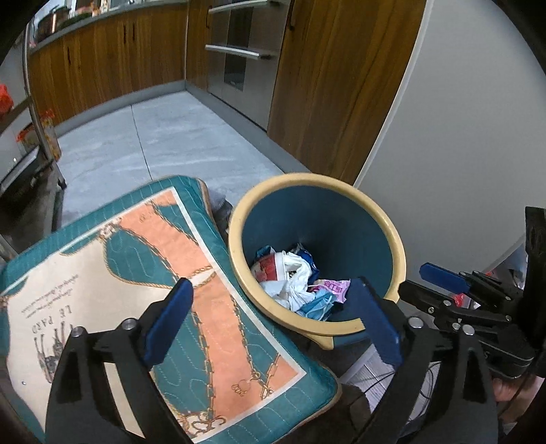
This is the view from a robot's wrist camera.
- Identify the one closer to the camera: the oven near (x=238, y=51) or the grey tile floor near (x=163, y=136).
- the oven
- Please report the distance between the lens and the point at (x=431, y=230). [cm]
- 27.8 cm
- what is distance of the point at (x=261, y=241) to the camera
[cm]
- 38.8 cm
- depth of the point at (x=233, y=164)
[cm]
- 75.8 cm
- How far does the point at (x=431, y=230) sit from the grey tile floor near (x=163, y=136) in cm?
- 104.6 cm
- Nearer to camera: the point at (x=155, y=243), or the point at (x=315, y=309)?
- the point at (x=155, y=243)
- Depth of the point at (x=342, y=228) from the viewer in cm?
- 38.2 cm
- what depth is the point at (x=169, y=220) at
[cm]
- 28.2 cm
